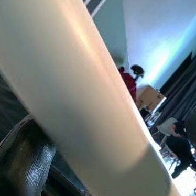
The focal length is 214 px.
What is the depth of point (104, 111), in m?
0.07
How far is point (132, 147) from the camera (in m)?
0.07
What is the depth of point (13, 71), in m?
0.06
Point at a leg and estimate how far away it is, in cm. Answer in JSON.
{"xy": [59, 77], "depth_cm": 6.1}
